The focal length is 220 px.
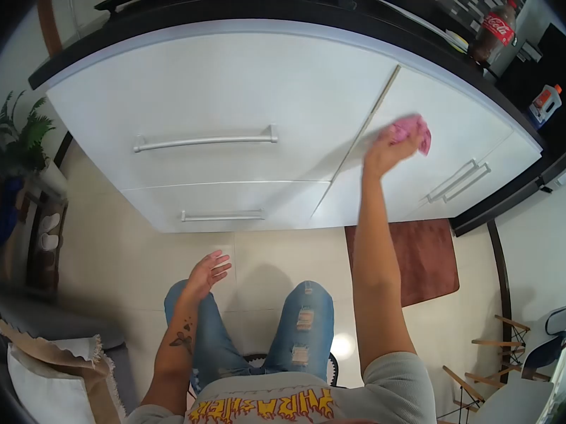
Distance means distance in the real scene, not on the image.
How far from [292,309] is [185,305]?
0.317 m

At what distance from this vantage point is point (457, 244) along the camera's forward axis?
3.440 feet

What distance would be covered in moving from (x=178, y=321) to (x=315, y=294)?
0.401m

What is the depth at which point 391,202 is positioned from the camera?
83.5 cm

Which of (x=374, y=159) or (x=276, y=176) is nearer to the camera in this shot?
(x=374, y=159)

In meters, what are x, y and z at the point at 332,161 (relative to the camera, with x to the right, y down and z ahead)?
(0.116, -0.118, 0.489)

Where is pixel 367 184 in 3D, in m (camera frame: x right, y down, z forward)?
(0.158, -0.052, 0.388)

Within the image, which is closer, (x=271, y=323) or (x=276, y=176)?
(x=276, y=176)

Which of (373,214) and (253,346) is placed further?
(253,346)

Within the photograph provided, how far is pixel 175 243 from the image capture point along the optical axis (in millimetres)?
803

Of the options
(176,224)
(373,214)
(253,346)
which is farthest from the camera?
(253,346)

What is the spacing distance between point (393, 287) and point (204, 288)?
40.7cm

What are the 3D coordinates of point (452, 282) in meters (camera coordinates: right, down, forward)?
(0.978, 0.402, 0.926)

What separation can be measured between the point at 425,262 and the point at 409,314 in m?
0.290

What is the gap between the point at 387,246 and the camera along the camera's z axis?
13.49 inches

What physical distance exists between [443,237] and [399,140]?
3.490ft

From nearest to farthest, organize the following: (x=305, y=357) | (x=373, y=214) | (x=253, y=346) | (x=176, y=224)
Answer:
(x=373, y=214)
(x=305, y=357)
(x=176, y=224)
(x=253, y=346)

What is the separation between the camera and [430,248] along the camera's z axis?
99.8 centimetres

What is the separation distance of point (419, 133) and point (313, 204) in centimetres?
40.3

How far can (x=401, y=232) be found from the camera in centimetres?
102.9

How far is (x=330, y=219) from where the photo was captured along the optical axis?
0.767 metres

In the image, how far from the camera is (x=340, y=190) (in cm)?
60.6

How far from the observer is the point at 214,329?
47.9 centimetres
